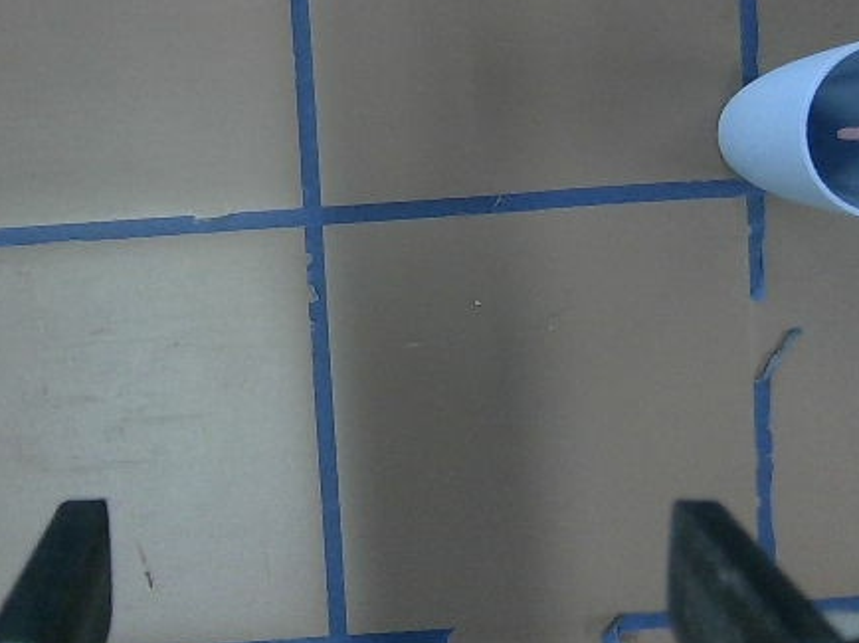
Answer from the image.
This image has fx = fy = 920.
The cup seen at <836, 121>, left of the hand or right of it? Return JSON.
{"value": "right"}
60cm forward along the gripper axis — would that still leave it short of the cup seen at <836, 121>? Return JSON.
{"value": false}
